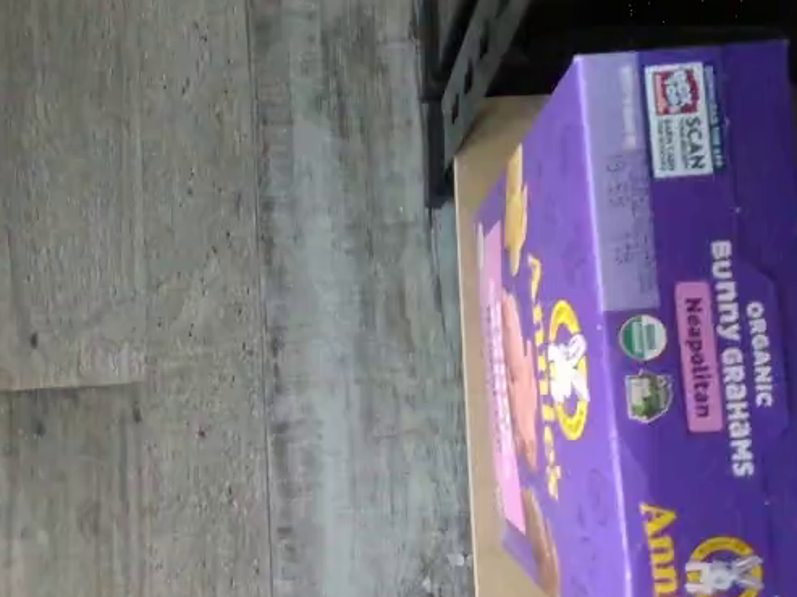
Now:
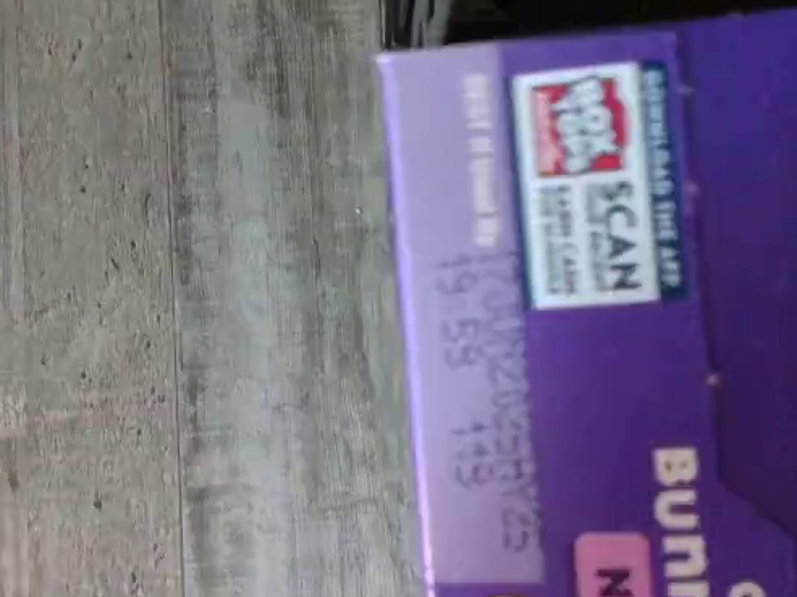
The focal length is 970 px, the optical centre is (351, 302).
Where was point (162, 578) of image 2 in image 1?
[252, 491]
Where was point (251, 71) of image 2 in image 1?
[318, 103]
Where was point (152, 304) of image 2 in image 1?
[243, 280]
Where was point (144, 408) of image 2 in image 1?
[237, 360]
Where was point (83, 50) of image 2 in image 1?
[190, 86]
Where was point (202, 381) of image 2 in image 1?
[282, 339]
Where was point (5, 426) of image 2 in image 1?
[130, 373]
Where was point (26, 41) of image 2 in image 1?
[146, 79]
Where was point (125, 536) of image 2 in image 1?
[223, 459]
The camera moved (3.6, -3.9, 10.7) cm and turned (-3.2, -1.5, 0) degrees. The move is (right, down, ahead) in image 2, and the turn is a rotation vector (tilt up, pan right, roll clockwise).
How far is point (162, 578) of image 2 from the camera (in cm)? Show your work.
Match in image 1: (252, 491)
Lens distortion: small
With the camera's turn undone = (252, 491) rotated by (3.2, 1.5, 0) degrees = (278, 435)
Parallax in y = 435 - 578 = -143 px
Pixels from centre = 435 - 302 = 133 px
Depth = (focal length × move down - pixels from centre × move ahead) / parallax = (970 × (-3.9) - 133 × 10.7) / (-143) = (-3783 - 1423.1) / (-143) = -5206.1 / (-143) = 36.4 cm
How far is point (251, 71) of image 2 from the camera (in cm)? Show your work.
Match in image 1: (318, 103)
Lens distortion: small
With the camera's turn undone = (318, 103) rotated by (3.2, 1.5, 0) degrees = (343, 46)
Parallax in x = 343 - 251 = 92 px
Pixels from centre = 343 - 351 = -8 px
Depth = (focal length × move right - pixels from centre × move ahead) / parallax = (970 × 3.6 - (-8) × 10.7) / 92 = (3492 - (-85.6)) / 92 = 3577.6 / 92 = 38.9 cm
